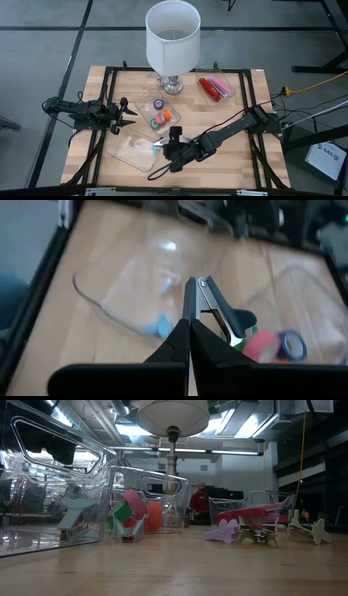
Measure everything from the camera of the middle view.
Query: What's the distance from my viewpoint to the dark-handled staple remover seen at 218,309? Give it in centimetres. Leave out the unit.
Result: 12.9
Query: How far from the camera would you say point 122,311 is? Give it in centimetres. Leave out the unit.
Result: 31.2
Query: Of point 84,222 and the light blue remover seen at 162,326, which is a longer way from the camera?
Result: point 84,222
